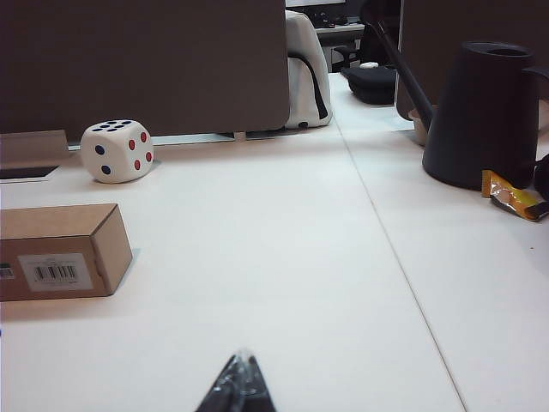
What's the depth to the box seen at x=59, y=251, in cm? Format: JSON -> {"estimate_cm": 34.6}
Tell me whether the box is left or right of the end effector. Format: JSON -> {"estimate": "left"}
